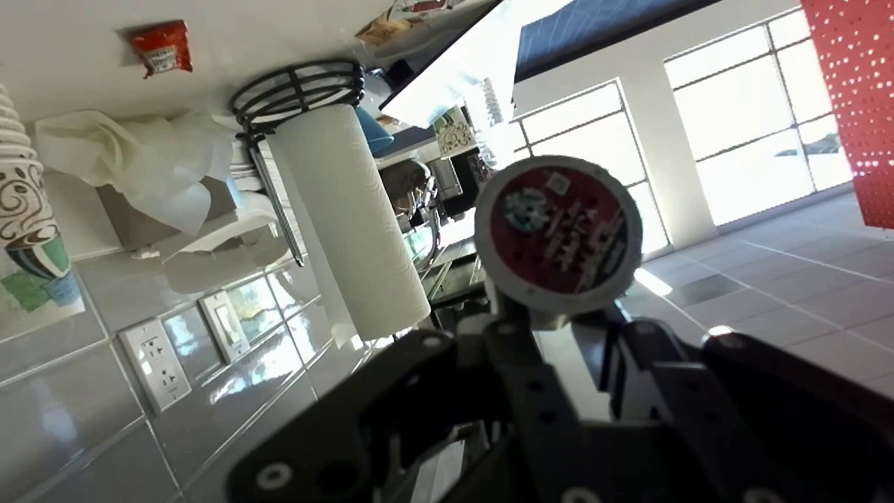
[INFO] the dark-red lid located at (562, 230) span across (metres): 0.05
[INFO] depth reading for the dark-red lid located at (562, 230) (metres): 0.14
